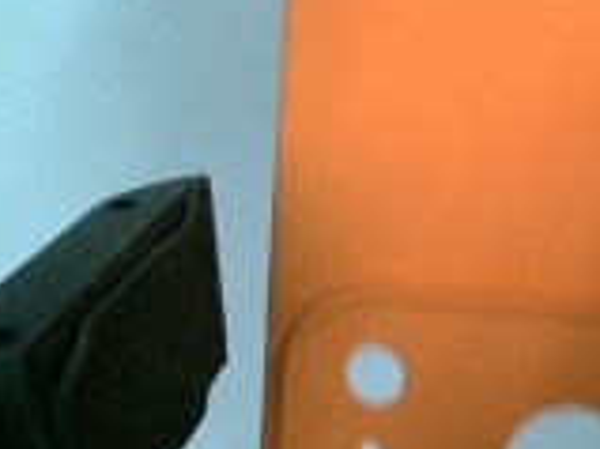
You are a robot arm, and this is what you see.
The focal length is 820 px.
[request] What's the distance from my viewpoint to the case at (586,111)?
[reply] Roughly 9.3 cm from the viewpoint.
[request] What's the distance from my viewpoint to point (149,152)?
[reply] Roughly 22.9 cm from the viewpoint.
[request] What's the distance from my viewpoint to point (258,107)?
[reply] Roughly 22.6 cm from the viewpoint.
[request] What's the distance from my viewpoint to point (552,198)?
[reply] Roughly 9.5 cm from the viewpoint.
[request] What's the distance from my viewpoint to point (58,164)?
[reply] Roughly 23.1 cm from the viewpoint.
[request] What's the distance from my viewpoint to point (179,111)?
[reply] Roughly 22.8 cm from the viewpoint.
